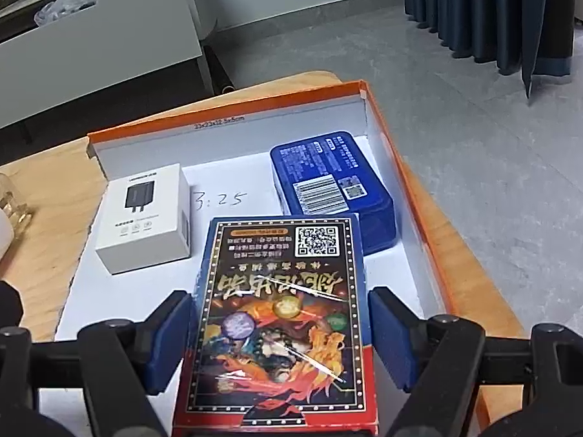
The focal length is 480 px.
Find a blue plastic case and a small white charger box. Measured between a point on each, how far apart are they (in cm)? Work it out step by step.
Blue plastic case: at (323, 175), depth ≈ 29.3 cm
Small white charger box: at (143, 219), depth ≈ 30.3 cm
Gap in the image plane ≈ 11.8 cm
Depth gap = 30.3 - 29.3 = 1.0 cm
Distance = √(gap in the image plane² + depth gap²) = √(11.8² + 1.0²) = 11.8 cm
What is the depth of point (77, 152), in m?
0.462
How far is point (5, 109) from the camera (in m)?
1.059
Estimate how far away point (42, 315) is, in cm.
29.1
